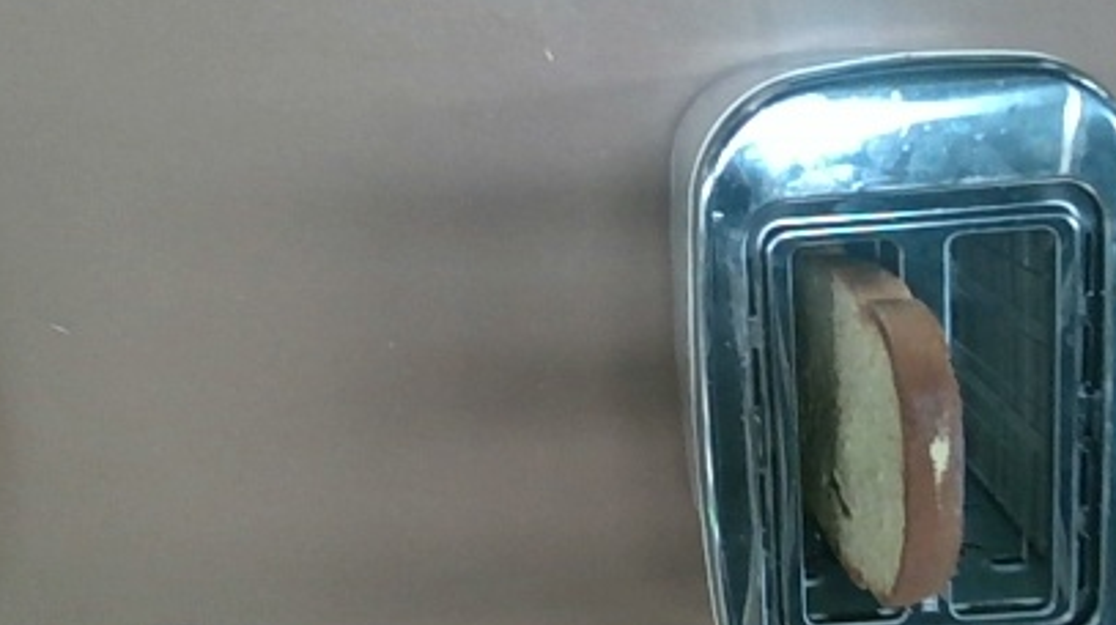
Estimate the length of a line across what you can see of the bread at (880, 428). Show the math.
True size ~ 10.8 cm
Endpoints: (875, 267), (887, 601)
Size in pixels = sqrt((887 - 875)**2 + (601 - 267)**2) = 334 px
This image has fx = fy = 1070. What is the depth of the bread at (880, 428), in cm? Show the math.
Distance from the camera = focal length * true size / size in pixels = 1070 * 10.8 / 334 = 34.6 cm
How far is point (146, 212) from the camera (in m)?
0.545
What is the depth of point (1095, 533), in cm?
37.6
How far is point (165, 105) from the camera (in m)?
0.535
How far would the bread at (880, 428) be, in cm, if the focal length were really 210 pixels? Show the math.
Distance from the camera = focal length * true size / size in pixels = 210 * 10.8 / 334 = 6.8 cm
